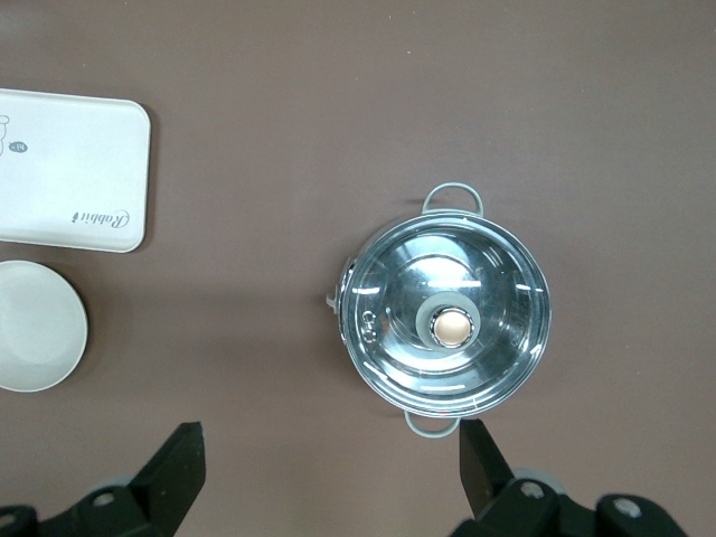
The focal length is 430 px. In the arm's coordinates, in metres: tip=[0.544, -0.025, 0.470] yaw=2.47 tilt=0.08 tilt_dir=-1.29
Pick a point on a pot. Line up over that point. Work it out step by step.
Pot: at (441, 301)
Where the gripper would land: (368, 297)
Gap right in the picture ≈ 0.082 m
Gap up in the picture ≈ 0.003 m
Picture right, in the arm's axes = (cos(yaw), sin(yaw)) = (cos(2.47), sin(2.47)) = (-0.783, 0.622)
Picture up, in the arm's axes = (-sin(yaw), cos(yaw)) = (-0.622, -0.783)
Move = gap right × picture right + gap up × picture up = 0.082 × (-0.783, 0.622) + 0.003 × (-0.622, -0.783) = (-0.066, 0.049) m
Target = tip + move = (0.544, -0.025) + (-0.066, 0.049) = (0.478, 0.024) m
Length of the move = √((-0.066)² + 0.049²) = 0.082 m
Lined up already (within 0.02 m)? 0.082 ≥ 0.02, so no
